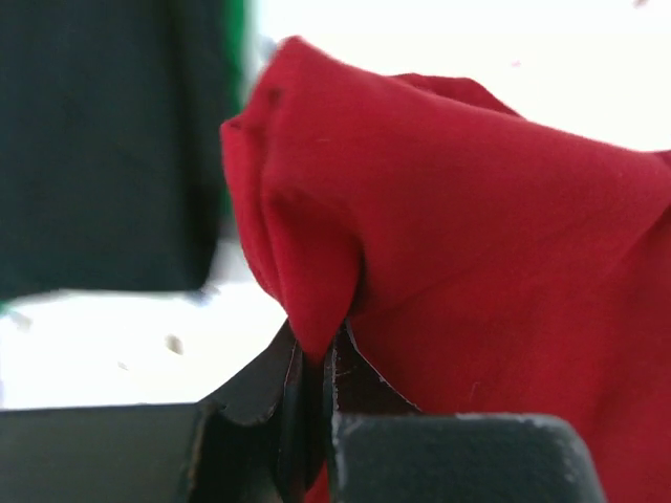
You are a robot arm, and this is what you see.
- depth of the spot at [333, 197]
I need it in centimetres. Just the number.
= 11.3
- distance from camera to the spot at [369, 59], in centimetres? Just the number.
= 20.8
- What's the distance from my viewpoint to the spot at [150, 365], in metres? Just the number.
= 0.284
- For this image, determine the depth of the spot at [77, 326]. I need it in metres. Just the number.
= 0.315
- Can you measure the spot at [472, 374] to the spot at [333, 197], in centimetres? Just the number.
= 8.4
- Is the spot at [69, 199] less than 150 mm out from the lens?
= no
